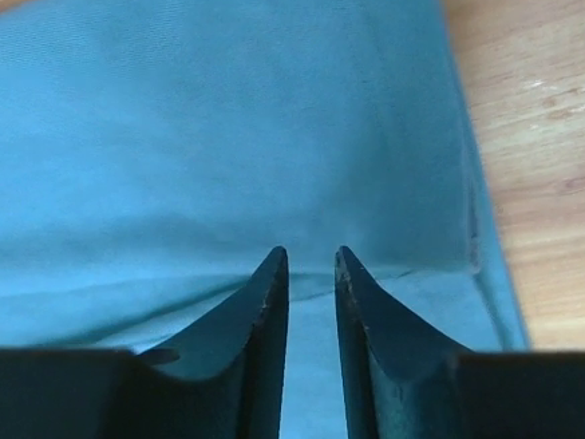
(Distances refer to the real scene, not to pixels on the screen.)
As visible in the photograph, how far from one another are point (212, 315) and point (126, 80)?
0.314 feet

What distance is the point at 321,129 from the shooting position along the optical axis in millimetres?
152

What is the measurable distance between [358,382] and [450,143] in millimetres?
85

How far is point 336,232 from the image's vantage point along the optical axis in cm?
16.7

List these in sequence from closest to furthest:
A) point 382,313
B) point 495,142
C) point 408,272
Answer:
1. point 382,313
2. point 495,142
3. point 408,272

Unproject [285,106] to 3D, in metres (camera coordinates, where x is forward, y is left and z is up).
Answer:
(0.152, 0.002, 0.033)

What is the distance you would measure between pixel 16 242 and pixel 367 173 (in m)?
0.140

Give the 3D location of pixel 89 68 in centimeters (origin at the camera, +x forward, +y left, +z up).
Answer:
(16.3, 6.4, 4.8)

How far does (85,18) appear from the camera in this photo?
0.155 m

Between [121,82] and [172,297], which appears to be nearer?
[121,82]

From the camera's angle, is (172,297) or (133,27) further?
(172,297)

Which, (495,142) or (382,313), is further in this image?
(495,142)

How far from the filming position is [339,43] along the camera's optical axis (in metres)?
0.139

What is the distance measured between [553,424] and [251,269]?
6.08 inches

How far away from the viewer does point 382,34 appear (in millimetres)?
135

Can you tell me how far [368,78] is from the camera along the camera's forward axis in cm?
14.2

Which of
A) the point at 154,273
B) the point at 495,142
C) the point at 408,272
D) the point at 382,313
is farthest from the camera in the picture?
the point at 154,273

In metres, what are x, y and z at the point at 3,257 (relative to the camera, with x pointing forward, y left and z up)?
(0.211, 0.115, -0.015)

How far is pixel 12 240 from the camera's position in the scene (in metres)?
0.205

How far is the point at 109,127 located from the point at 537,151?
0.437ft

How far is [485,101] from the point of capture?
0.139m

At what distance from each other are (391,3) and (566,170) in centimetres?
6.8

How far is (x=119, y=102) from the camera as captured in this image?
0.544ft
